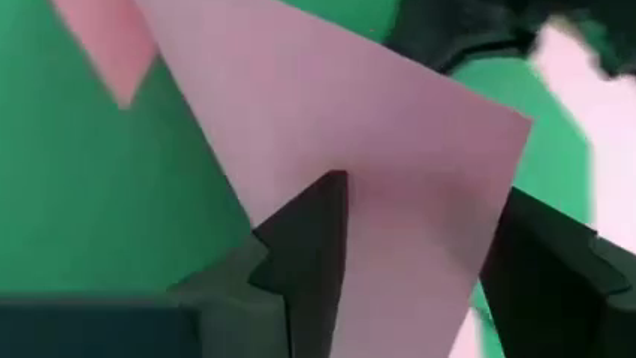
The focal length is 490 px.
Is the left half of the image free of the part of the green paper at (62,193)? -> No.
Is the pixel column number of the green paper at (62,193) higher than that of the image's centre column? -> No.
